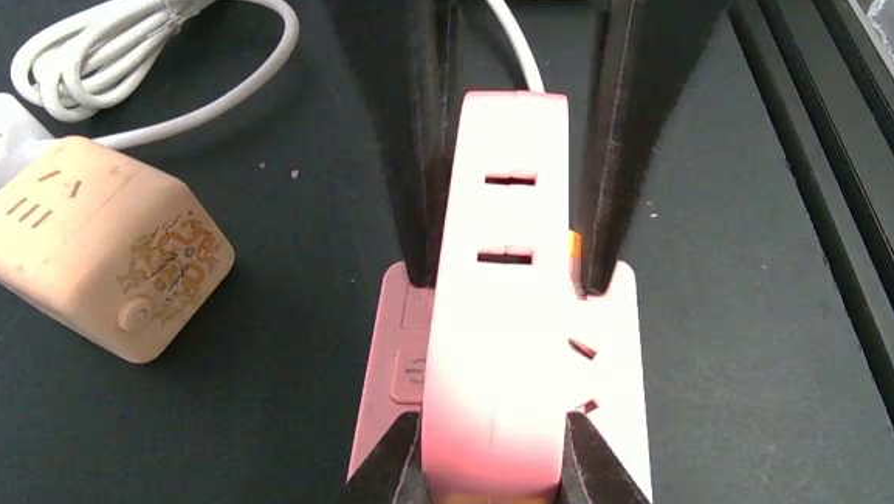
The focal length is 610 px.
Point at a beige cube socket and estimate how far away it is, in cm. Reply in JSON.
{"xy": [104, 241], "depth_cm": 19.5}
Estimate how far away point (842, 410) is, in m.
0.210
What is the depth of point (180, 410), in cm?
22.1
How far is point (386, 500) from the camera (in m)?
0.068
